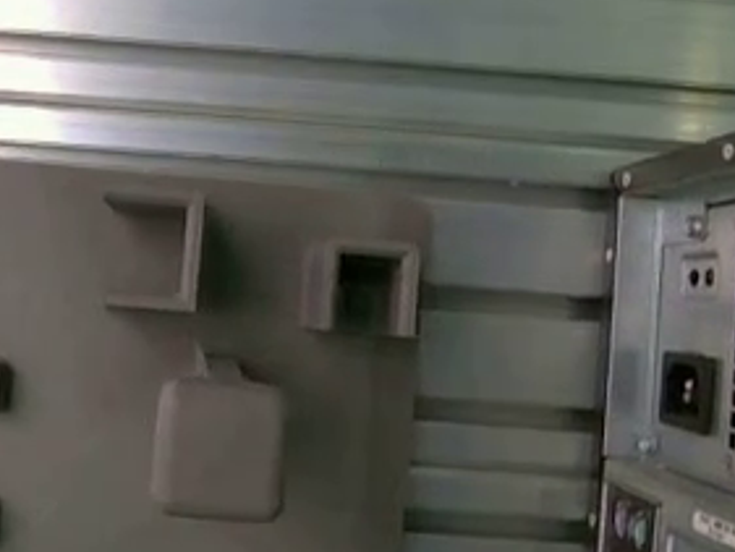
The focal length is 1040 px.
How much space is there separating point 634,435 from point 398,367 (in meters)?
0.083

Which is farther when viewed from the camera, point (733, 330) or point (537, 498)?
point (537, 498)

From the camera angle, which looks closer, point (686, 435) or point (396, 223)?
point (686, 435)

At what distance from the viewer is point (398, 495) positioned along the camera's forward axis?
1.213 feet

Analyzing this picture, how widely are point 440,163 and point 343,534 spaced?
0.447ft

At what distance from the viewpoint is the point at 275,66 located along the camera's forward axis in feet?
1.223

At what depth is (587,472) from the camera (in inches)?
15.19

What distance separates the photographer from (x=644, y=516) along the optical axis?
341 mm

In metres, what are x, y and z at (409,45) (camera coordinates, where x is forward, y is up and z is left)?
(0.380, 0.083, -0.014)

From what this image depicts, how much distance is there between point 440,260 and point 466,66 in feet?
0.232

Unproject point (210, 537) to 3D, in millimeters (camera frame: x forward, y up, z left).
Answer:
(358, -91, 55)

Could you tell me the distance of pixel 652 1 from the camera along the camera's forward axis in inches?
15.48

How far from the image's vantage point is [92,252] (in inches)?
13.94

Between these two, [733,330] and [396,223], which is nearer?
[733,330]

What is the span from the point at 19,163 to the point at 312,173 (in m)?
0.105

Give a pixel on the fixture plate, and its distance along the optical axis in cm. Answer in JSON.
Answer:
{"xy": [51, 503], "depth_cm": 35.0}

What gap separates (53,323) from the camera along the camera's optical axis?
0.351 meters

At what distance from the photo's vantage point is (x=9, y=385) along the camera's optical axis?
34.8 centimetres
